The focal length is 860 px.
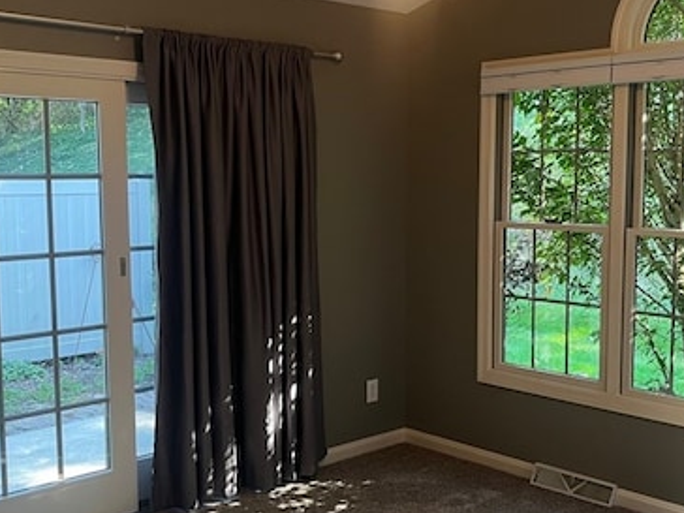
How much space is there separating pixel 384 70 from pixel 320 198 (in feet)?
2.66

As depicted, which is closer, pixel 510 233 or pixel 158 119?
pixel 158 119

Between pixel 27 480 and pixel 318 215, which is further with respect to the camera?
pixel 318 215

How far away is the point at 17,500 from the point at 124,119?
1.62m

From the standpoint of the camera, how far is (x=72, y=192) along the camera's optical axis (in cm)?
359

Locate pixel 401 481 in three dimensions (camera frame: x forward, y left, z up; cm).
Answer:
(429, -30, -112)

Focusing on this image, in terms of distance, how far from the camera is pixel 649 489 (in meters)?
3.83

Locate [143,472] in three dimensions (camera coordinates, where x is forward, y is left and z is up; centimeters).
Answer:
(395, 90, -98)

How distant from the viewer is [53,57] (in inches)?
137

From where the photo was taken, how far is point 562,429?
4163mm

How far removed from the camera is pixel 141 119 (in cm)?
384

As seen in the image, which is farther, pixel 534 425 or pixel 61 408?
pixel 534 425

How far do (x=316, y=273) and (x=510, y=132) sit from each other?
1220 mm

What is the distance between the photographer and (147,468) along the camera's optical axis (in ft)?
13.0

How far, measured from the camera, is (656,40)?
12.3 ft

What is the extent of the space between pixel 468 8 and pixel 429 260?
1351 millimetres

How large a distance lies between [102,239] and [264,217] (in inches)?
29.4

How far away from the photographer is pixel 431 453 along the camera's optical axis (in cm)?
472

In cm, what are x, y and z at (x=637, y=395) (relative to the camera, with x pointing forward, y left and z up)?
(388, -135, -64)

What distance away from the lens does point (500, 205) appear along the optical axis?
443 cm

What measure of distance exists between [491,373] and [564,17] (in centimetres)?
181
